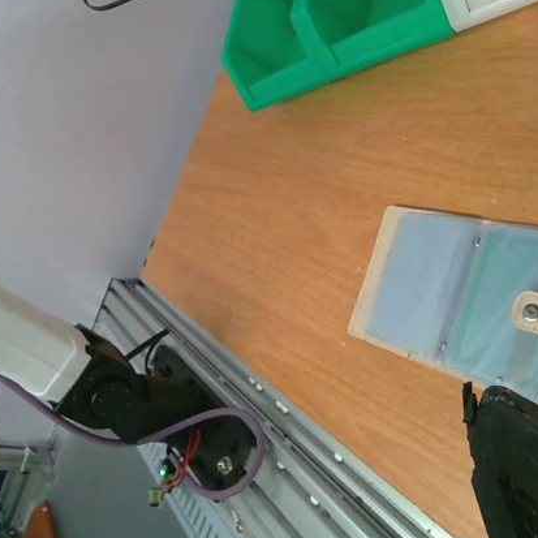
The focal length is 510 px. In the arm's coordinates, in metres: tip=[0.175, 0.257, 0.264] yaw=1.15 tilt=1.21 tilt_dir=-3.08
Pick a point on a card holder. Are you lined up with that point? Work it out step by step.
Card holder: at (485, 308)
Going straight down, the gripper lands: right of the image
Gap right in the image ≈ -0.054 m
Gap up in the image ≈ 0.099 m
Image right, in the arm's axes = (cos(yaw), sin(yaw)) = (cos(1.15), sin(1.15)) = (0.408, 0.913)
Image up, in the arm's axes = (-sin(yaw), cos(yaw)) = (-0.913, 0.408)
Move = gap right × image right + gap up × image up = -0.054 × (0.408, 0.913) + 0.099 × (-0.913, 0.408) = (-0.112, -0.009) m
Target = tip + move = (0.175, 0.257) + (-0.112, -0.009) = (0.063, 0.248) m
Length of the move = √((-0.112)² + (-0.009)²) = 0.112 m
Lined up (within 0.02 m)? 0.112 ≥ 0.02, so no
